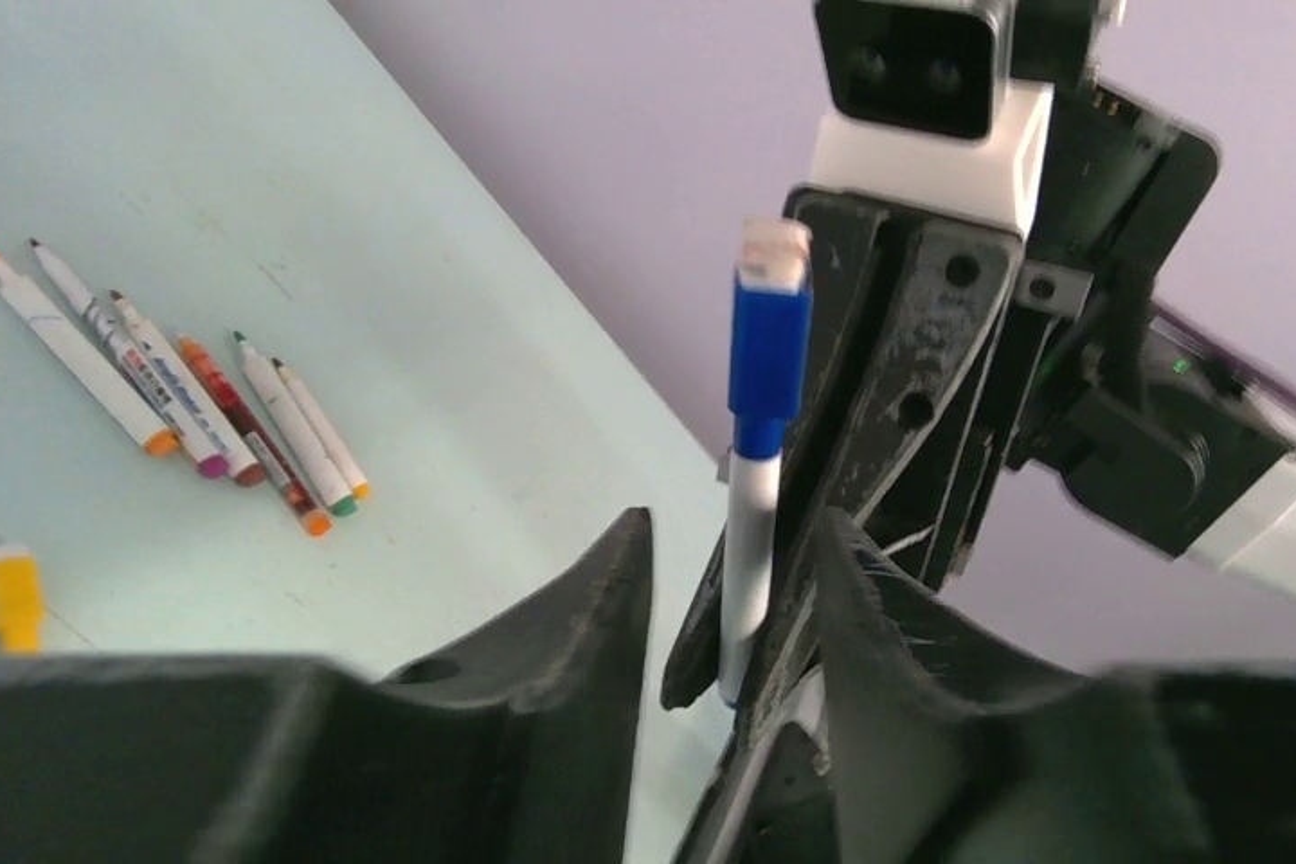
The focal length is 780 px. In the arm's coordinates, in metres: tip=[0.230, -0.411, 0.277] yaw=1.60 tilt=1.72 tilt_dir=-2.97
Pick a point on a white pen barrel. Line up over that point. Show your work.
White pen barrel: at (755, 476)
Spot straight below the gripper: (734, 525)
Gap right in the image ≈ -0.009 m, ignoring height (the point only appears right of the landing spot because of the viewpoint)
Gap up in the image ≈ -0.004 m
Image right, in the arm's axes = (cos(yaw), sin(yaw)) = (cos(1.60), sin(1.60)) = (-0.029, 1.000)
Image up, in the arm's axes = (-sin(yaw), cos(yaw)) = (-1.000, -0.029)
Move = gap right × image right + gap up × image up = -0.009 × (-0.029, 1.000) + (-0.004) × (-1.000, -0.029) = (0.004, -0.009) m
Target = tip + move = (0.230, -0.411) + (0.004, -0.009) = (0.234, -0.420) m
Distance to move = √(0.004² + (-0.009)²) = 0.010 m
Lined up before moving (within 0.02 m)? 0.010 < 0.02, so yes
